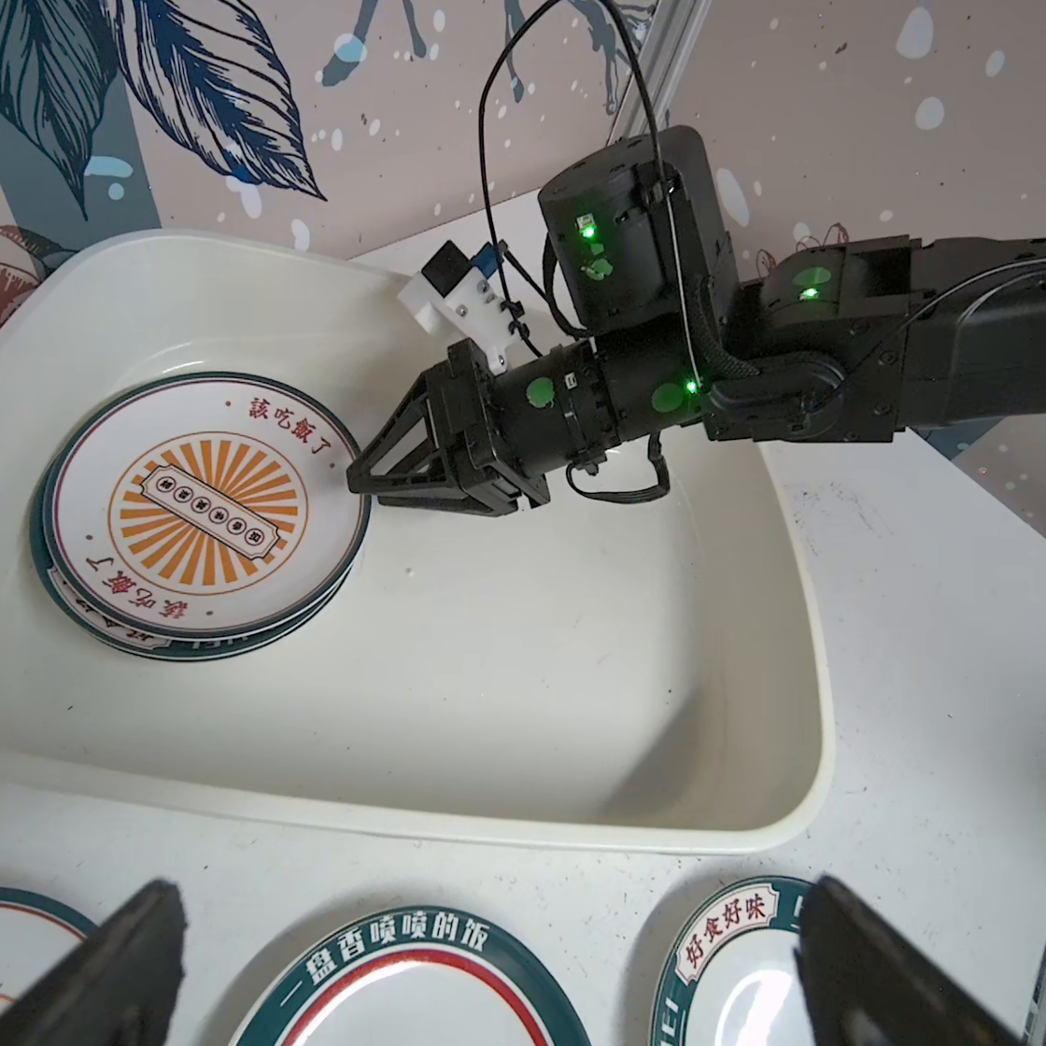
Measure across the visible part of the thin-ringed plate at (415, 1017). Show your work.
Real size ≈ 14.9 cm
Edges: (251, 1013), (574, 1013)
Apparent size = 574 - 251 = 323 px
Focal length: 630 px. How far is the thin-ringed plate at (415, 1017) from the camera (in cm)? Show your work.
Depth = focal length · real size / apparent size = 630 · 14.9 / 323 = 29.1 cm
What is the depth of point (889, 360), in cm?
24.5
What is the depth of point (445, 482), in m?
0.336
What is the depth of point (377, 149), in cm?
54.3
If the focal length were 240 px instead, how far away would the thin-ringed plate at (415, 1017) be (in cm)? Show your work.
Depth = focal length · real size / apparent size = 240 · 14.9 / 323 = 11.1 cm
